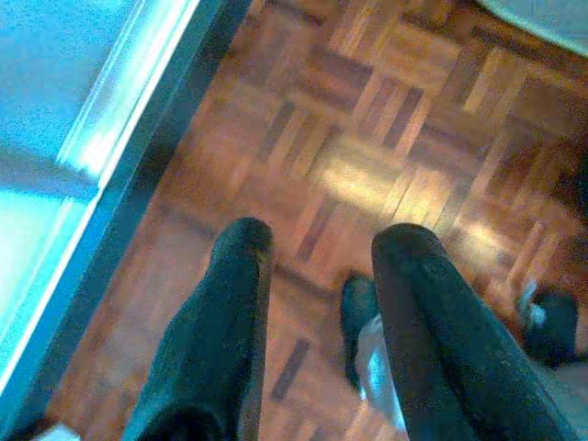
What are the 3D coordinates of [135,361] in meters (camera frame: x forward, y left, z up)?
(0.668, 0.289, -0.255)

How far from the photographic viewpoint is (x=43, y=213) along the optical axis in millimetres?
515

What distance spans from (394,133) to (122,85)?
45.2 cm

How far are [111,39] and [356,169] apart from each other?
0.425m

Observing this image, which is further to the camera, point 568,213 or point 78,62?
point 568,213

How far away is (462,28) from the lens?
657 millimetres

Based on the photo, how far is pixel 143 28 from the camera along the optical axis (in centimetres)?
57.3

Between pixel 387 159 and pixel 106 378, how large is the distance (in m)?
0.640

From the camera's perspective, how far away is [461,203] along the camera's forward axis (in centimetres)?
64.2

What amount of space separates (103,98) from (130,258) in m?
0.282

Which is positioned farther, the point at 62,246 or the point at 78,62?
the point at 62,246

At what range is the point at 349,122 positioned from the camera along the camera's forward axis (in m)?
0.663

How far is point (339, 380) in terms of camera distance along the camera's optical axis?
63.6 cm

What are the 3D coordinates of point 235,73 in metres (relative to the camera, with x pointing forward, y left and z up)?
(0.685, 0.112, 0.268)

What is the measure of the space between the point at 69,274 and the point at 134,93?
0.303m

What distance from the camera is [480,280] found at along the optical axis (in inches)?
24.95

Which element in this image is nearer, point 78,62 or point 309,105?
point 78,62

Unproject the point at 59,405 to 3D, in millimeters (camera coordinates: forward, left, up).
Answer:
(686, 437, -343)

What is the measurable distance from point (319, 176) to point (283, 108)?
0.140 m

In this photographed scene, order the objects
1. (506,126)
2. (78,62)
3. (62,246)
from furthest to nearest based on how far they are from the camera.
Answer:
(506,126) → (62,246) → (78,62)

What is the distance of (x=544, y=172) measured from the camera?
636 mm

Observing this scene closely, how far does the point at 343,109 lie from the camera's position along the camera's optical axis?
2.182ft

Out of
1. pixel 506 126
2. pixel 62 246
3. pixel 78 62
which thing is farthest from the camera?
pixel 506 126
